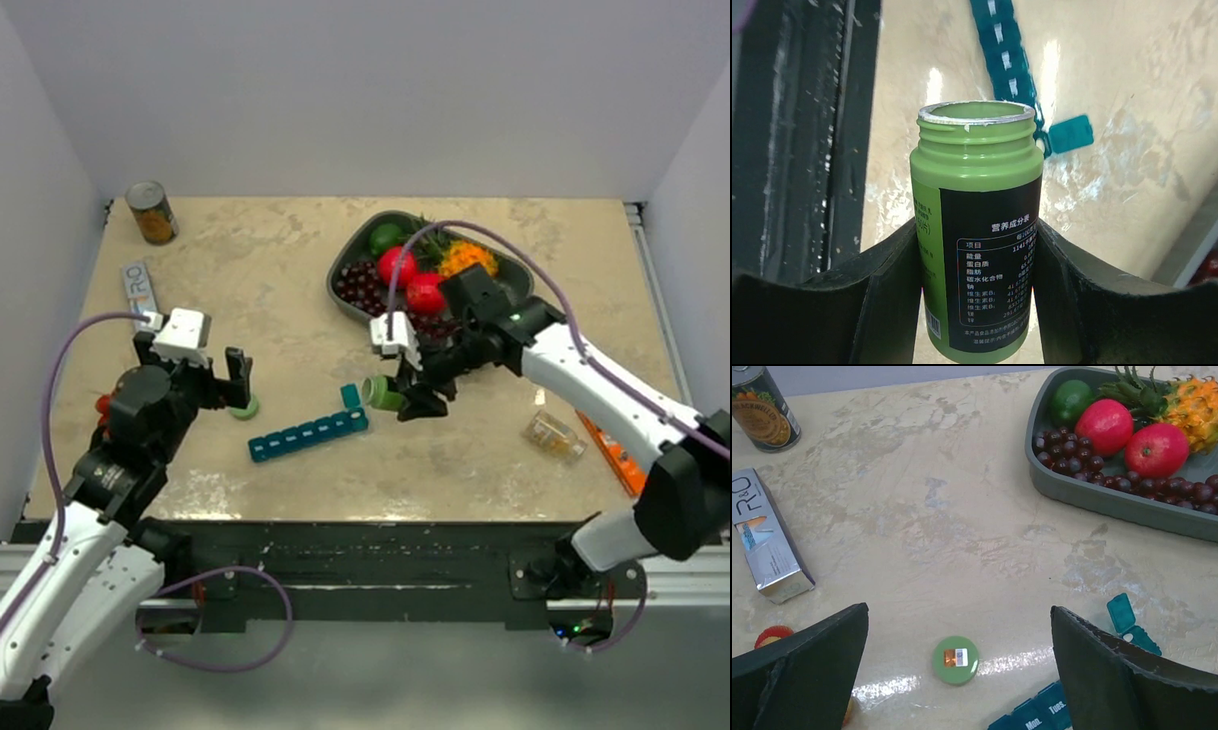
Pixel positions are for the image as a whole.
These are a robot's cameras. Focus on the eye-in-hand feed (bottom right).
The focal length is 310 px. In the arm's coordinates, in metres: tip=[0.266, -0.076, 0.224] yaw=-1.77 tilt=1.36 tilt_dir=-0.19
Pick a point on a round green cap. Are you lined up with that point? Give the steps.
Round green cap: at (955, 660)
Going straight down, the gripper lands at: (965, 680)
Gap right in the picture ≈ -0.011 m
Gap up in the picture ≈ 0.019 m
Picture right, in the arm's axes = (cos(yaw), sin(yaw)) = (cos(-1.77), sin(-1.77)) = (-0.198, -0.980)
Picture up, in the arm's axes = (-sin(yaw), cos(yaw)) = (0.980, -0.198)
Move = gap right · picture right + gap up · picture up = -0.011 · (-0.198, -0.980) + 0.019 · (0.980, -0.198) = (0.021, 0.007) m
Target = tip + move = (0.266, -0.076) + (0.021, 0.007) = (0.287, -0.069) m
Length of the move = √(0.021² + 0.007²) = 0.022 m
Lined up (within 0.02 m)? 0.022 ≥ 0.02, so no
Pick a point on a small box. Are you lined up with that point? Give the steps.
Small box: at (762, 535)
Going straight down, the gripper lands at: (965, 680)
Gap right in the picture ≈ -0.241 m
Gap up in the picture ≈ 0.154 m
Picture right, in the arm's axes = (cos(yaw), sin(yaw)) = (cos(-1.77), sin(-1.77)) = (-0.198, -0.980)
Picture up, in the arm's axes = (-sin(yaw), cos(yaw)) = (0.980, -0.198)
Move = gap right · picture right + gap up · picture up = -0.241 · (-0.198, -0.980) + 0.154 · (0.980, -0.198) = (0.199, 0.206) m
Target = tip + move = (0.266, -0.076) + (0.199, 0.206) = (0.465, 0.130) m
Length of the move = √(0.199² + 0.206²) = 0.286 m
Lined up (within 0.02 m)? 0.286 ≥ 0.02, so no
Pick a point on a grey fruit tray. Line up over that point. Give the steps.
Grey fruit tray: at (1115, 507)
Going straight down, the gripper lands at: (965, 680)
Gap right in the picture ≈ 0.191 m
Gap up in the picture ≈ 0.209 m
Picture right, in the arm's axes = (cos(yaw), sin(yaw)) = (cos(-1.77), sin(-1.77)) = (-0.198, -0.980)
Picture up, in the arm's axes = (-sin(yaw), cos(yaw)) = (0.980, -0.198)
Move = gap right · picture right + gap up · picture up = 0.191 · (-0.198, -0.980) + 0.209 · (0.980, -0.198) = (0.167, -0.229) m
Target = tip + move = (0.266, -0.076) + (0.167, -0.229) = (0.433, -0.305) m
Length of the move = √(0.167² + (-0.229)²) = 0.283 m
Lined up already (within 0.02 m)? 0.283 ≥ 0.02, so no
